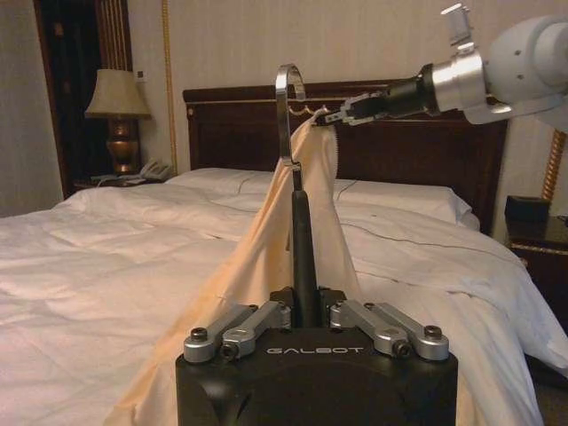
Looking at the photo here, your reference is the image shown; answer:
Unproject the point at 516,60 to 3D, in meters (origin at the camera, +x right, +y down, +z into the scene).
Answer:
(0.254, -0.173, 0.382)

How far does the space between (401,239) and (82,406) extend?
85.2 centimetres

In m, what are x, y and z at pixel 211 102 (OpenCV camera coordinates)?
(-0.496, -0.768, 2.324)

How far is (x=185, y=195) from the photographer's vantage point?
5.250ft

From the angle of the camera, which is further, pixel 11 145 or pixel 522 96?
pixel 11 145

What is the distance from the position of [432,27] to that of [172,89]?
5.776 feet

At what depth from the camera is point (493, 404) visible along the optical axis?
493mm

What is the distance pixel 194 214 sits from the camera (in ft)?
4.12

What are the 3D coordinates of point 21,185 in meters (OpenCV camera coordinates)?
(-2.448, -0.294, 3.202)

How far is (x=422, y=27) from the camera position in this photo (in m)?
1.71

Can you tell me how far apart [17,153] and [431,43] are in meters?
3.48

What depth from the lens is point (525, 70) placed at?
0.38 metres

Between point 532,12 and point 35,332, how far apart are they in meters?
2.08

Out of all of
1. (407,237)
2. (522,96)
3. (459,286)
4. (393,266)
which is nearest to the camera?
(522,96)

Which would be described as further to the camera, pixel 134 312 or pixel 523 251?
pixel 523 251

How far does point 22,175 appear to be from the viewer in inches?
125.91

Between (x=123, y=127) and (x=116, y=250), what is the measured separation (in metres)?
1.84

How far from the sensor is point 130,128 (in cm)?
261.9

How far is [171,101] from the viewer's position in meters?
2.56

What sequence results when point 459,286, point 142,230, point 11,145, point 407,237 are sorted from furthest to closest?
point 11,145 → point 142,230 → point 407,237 → point 459,286

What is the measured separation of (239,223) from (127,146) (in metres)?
1.79

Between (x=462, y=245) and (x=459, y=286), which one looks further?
(x=462, y=245)

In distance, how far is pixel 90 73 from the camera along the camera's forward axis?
3243 mm
